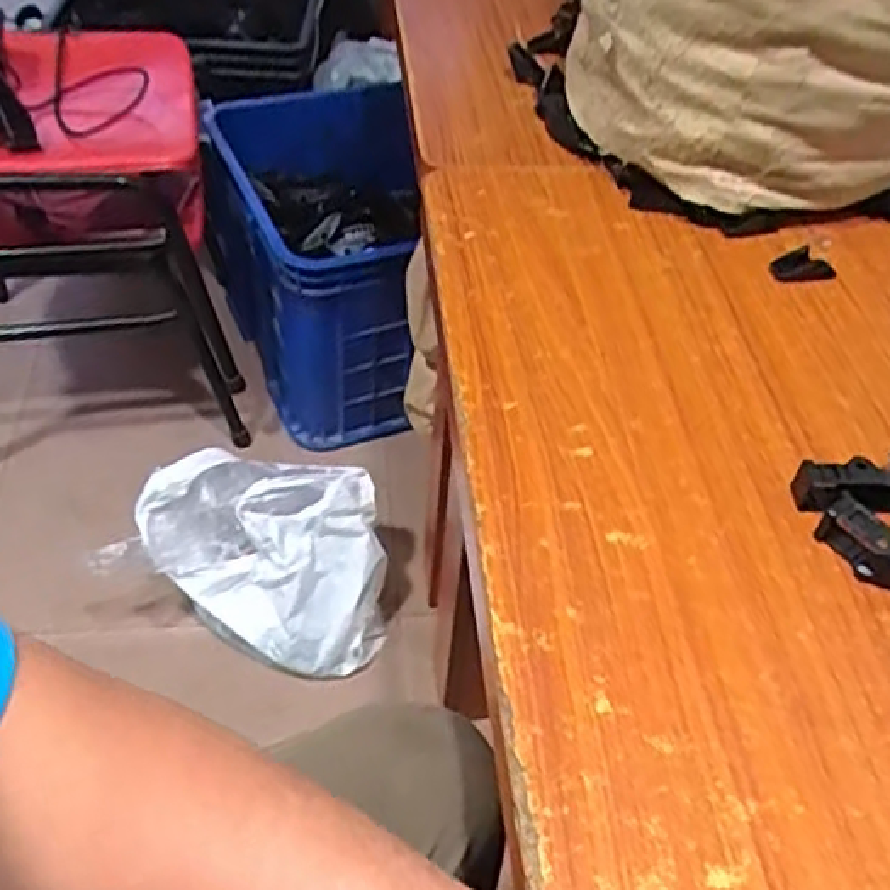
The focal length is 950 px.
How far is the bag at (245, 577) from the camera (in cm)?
105.3
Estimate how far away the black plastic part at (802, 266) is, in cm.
62.5
